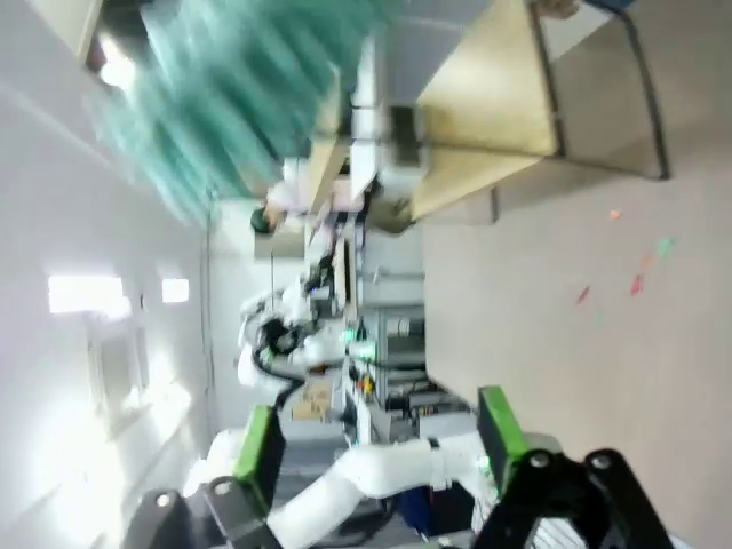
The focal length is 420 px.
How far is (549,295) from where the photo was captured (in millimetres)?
551

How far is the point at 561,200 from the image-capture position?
1.629ft

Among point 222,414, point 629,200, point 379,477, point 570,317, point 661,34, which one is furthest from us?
point 222,414

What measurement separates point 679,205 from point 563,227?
8.27 inches

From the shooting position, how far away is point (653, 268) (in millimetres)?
340

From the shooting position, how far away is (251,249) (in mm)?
4429

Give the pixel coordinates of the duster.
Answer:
(246, 93)

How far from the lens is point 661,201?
1.036 ft

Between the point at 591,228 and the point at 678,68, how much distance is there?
0.224m

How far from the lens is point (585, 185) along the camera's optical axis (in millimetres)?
441

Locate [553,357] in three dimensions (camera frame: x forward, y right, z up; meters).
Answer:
(0.547, 0.276, -0.099)

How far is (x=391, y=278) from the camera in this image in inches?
120.15

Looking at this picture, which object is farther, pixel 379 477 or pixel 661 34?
pixel 379 477

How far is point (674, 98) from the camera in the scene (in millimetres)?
271

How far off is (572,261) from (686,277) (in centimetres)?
19.4

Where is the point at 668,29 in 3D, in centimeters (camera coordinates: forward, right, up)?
(24.5, 28.0, 23.4)

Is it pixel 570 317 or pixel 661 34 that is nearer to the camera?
pixel 661 34

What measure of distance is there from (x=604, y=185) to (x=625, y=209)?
0.144 feet
